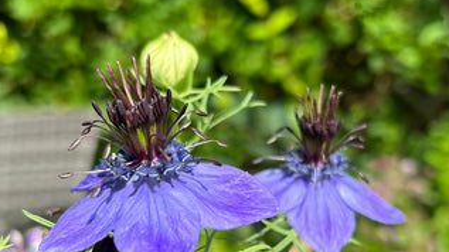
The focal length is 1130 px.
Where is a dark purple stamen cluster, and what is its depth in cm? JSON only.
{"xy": [140, 121], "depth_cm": 28.8}
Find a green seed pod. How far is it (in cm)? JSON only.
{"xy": [172, 61], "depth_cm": 32.3}
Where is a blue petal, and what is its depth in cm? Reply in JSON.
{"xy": [225, 196], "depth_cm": 28.4}
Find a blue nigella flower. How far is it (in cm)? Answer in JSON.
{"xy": [153, 183], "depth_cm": 28.7}
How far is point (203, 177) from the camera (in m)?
0.293
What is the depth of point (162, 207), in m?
0.279
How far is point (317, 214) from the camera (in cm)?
31.5
